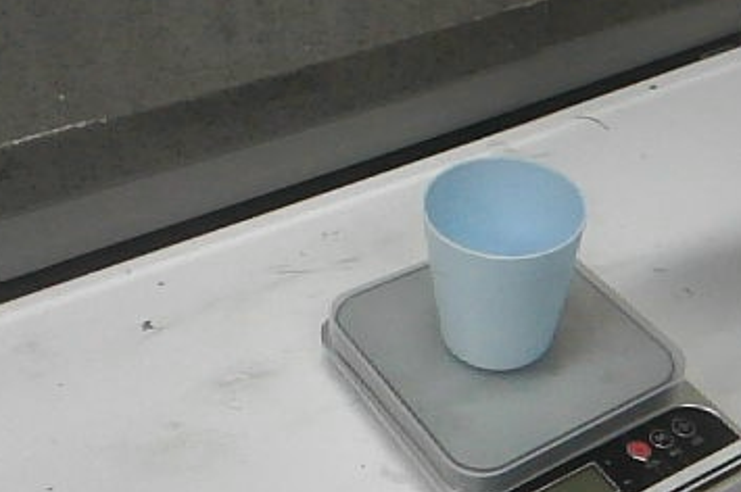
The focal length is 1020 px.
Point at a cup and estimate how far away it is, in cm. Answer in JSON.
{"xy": [506, 217], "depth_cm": 49.9}
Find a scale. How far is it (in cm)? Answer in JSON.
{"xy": [589, 447], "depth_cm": 48.9}
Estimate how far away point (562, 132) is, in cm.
73.6
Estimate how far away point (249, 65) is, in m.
0.591
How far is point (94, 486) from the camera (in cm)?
49.1
